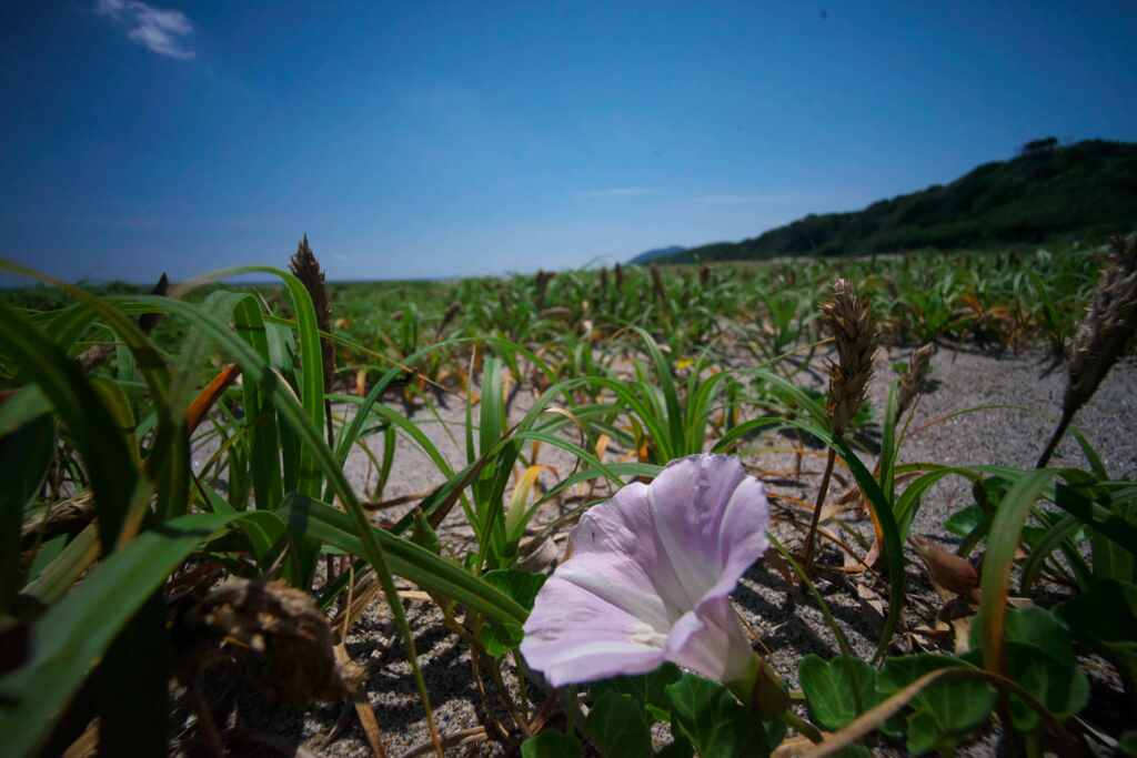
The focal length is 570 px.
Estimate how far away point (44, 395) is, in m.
0.142
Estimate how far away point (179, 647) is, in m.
0.150
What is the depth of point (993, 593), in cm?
16.0
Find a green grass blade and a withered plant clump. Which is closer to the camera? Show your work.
Green grass blade: pixel (1005, 561), depth ~ 16.2 cm
Withered plant clump: pixel (271, 642), depth ~ 13.4 cm
Depths: 13.4 < 16.2
Answer: withered plant clump
